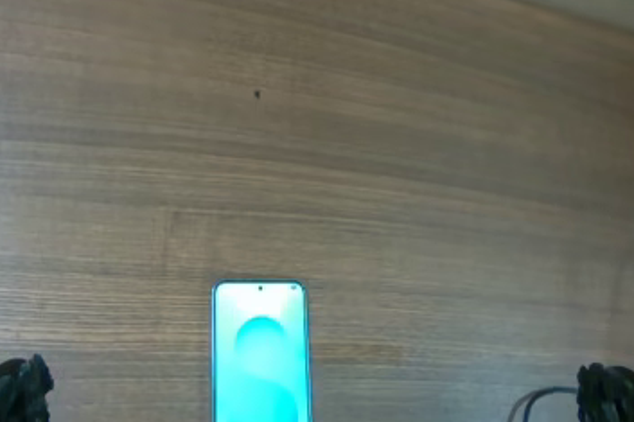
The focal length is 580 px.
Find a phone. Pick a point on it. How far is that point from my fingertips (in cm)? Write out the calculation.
Where the fingertips would meet: at (318, 392), depth: about 9.5 cm
Phone: at (261, 361), depth: about 41.4 cm
Ahead = object depth - fingertip depth = 41.4 - 9.5 = 31.9 cm
Right of the fingertips: about -4.4 cm
Down from the fingertips: about 9.1 cm
Straight-line distance = sqrt(ahead^2 + right^2 + down^2) = sqrt(31.9^2 + (-4.4)^2 + 9.1^2) = 33.5 cm
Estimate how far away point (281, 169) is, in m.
0.47
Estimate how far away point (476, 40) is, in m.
0.59
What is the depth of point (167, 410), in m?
0.39
